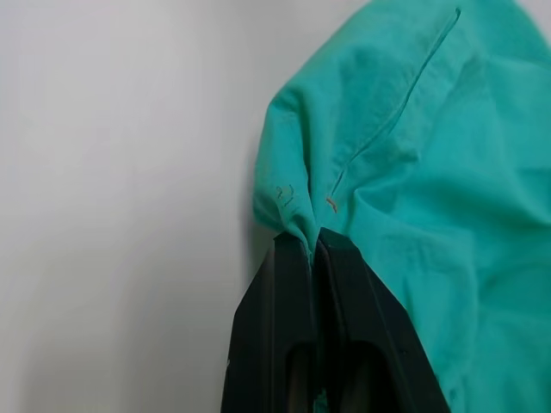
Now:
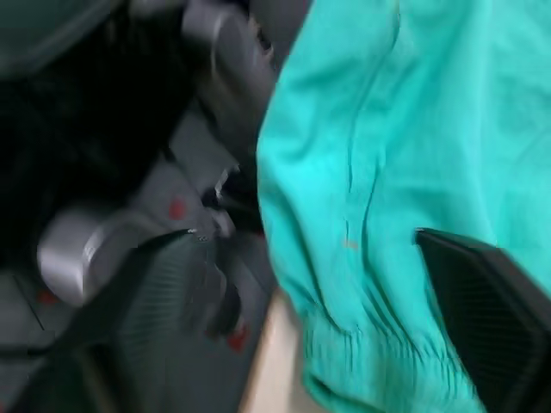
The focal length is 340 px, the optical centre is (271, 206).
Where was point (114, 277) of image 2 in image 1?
on the gripper
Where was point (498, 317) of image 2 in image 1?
on the gripper
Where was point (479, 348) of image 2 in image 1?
on the gripper
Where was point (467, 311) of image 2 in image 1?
on the gripper
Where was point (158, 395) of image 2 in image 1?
on the gripper
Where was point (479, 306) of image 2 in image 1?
on the gripper
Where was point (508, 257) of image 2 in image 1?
on the gripper
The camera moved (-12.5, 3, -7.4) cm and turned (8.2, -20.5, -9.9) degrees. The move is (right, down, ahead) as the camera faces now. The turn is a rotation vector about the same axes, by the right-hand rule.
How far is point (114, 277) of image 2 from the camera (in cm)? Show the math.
In image 1: it moves with the camera, so can't triangulate
Estimated depth ≈ 7.2 cm
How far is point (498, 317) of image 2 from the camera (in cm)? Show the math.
In image 1: it moves with the camera, so can't triangulate
Estimated depth ≈ 6.8 cm
